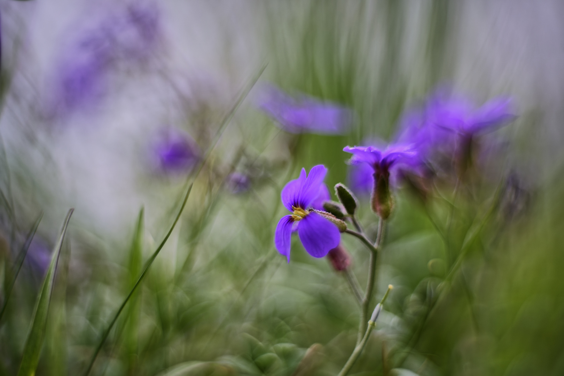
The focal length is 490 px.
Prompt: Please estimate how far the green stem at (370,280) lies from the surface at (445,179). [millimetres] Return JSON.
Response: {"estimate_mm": 57}

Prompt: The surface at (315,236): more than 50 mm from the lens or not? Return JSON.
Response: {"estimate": true}

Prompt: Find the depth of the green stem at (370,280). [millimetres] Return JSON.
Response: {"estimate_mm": 92}

